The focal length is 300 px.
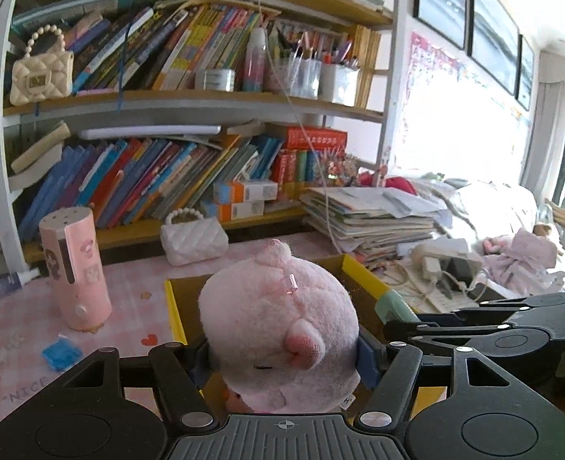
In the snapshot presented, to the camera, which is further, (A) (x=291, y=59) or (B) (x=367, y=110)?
(B) (x=367, y=110)

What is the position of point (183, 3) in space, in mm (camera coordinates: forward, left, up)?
(490, 208, 482)

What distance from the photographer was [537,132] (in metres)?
2.451

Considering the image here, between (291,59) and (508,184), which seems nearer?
(291,59)

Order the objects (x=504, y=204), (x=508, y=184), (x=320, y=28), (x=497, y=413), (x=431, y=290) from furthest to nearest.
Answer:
(x=508, y=184)
(x=504, y=204)
(x=320, y=28)
(x=431, y=290)
(x=497, y=413)

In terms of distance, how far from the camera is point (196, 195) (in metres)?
0.689

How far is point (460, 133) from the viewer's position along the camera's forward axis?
1.591 meters

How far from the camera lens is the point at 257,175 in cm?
76.4

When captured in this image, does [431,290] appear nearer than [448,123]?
Yes

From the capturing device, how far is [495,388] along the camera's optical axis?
2.25 inches

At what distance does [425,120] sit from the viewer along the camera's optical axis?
4.519 ft

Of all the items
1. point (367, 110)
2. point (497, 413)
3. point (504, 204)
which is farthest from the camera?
point (504, 204)

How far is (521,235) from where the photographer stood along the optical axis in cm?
104.8

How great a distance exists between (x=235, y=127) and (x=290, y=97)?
185 mm

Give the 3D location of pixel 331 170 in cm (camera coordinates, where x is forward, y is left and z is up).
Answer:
(81.1, -13.0, 16.1)

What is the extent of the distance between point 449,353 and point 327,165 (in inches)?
28.44

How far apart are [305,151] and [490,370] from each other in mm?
832

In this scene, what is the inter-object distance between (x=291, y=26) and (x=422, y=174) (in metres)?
1.160

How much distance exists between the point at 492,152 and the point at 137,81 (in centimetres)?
243.8

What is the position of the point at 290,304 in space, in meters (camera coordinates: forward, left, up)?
(0.103, -0.003, -0.026)

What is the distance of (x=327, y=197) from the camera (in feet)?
2.225

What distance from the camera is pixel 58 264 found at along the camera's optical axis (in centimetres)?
31.9

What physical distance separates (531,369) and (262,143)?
0.754 metres
